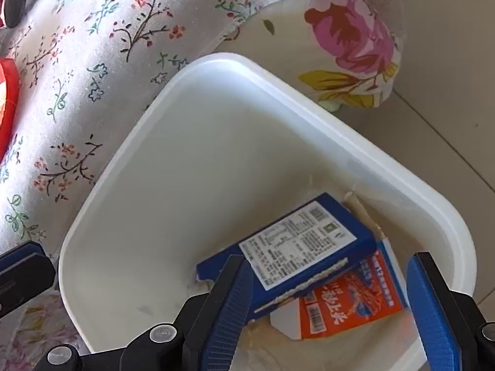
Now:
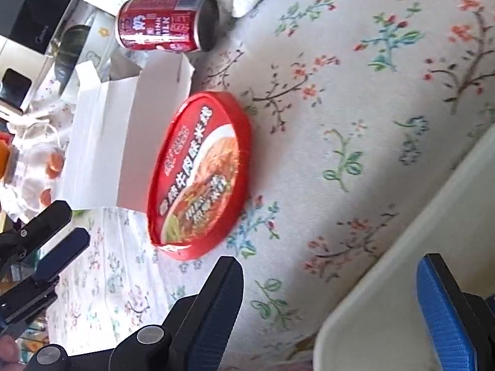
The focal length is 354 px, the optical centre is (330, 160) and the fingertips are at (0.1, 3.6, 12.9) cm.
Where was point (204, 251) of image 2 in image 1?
out of view
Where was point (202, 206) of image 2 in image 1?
out of view
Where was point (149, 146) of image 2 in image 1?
out of view
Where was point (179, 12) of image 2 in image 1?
out of view
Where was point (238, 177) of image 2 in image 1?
[3, 120]
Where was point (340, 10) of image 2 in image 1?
out of view
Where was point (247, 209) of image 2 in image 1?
[9, 146]
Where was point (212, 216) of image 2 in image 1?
out of view
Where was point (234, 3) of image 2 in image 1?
out of view
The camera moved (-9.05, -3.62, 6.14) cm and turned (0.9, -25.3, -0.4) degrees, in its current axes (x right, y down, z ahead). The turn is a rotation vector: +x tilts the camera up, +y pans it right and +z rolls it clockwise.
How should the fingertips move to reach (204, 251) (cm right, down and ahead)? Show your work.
In image 1: out of view, so can't triangulate
Depth by eye ~ 21.1 cm
Right of the camera ~ -8.1 cm
Down from the camera ~ 5.8 cm
From the fingertips = (right, down, depth) - fingertips = (-8.1, 5.8, 21.1) - (0.1, 3.6, 12.9) = (-8.2, 2.2, 8.2) cm
Between the fingers? no
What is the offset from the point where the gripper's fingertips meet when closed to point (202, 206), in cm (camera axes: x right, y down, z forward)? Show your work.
In image 1: out of view, so can't triangulate
Depth by eye ~ 21.4 cm
Right of the camera ~ -8.2 cm
Down from the camera ~ 2.9 cm
From the fingertips = (right, down, depth) - fingertips = (-8.2, 2.9, 21.4) - (0.1, 3.6, 12.9) = (-8.3, -0.7, 8.5) cm
Between the fingers? no
